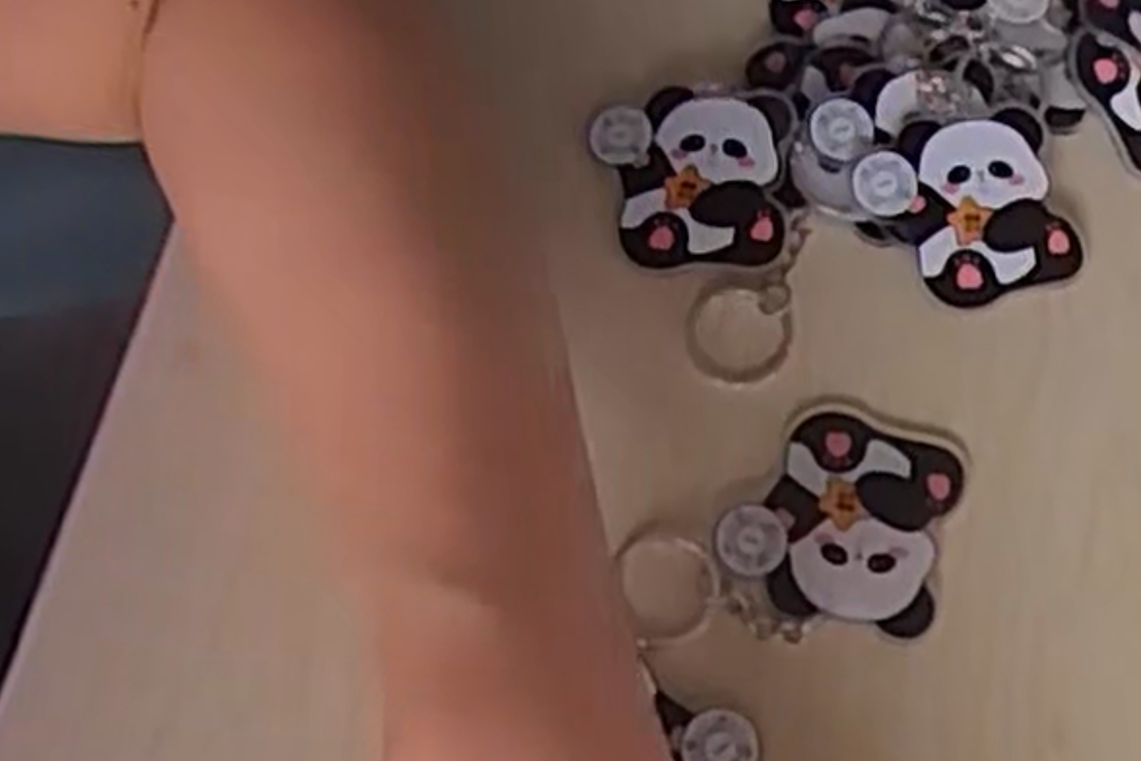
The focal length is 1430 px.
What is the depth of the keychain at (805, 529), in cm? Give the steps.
Endpoints: (622, 550), (939, 550)
Actual size ≈ 7.1 cm
Size in the image = 939 − 622 = 317 px
Distance from the camera = focal length × actual size ÷ size in the image = 1430 × 7.1 ÷ 317 = 32.0 cm
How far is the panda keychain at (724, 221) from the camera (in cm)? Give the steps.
Endpoints: (716, 86), (716, 381)
Actual size ≈ 7.2 cm
Size in the image = 381 − 86 = 295 px
Distance from the camera = focal length × actual size ÷ size in the image = 1430 × 7.2 ÷ 295 = 34.9 cm
